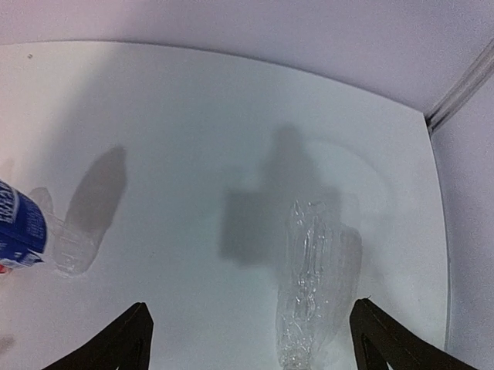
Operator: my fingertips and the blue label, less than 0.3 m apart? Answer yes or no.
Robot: yes
